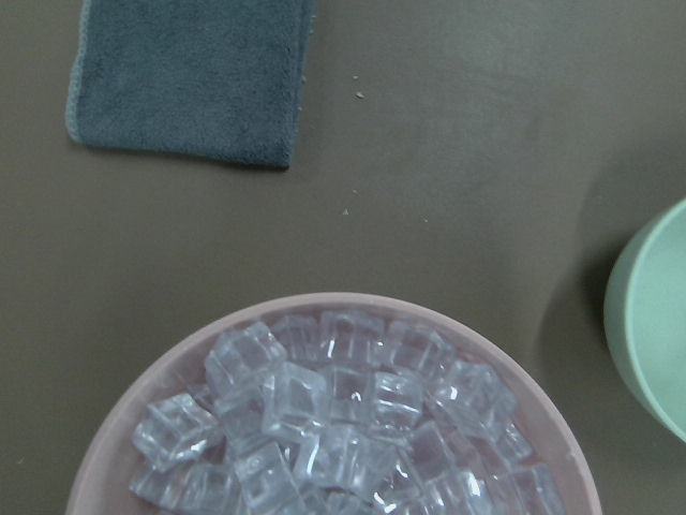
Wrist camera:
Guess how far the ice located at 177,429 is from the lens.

19.5 cm.

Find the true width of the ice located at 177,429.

2.9 cm.

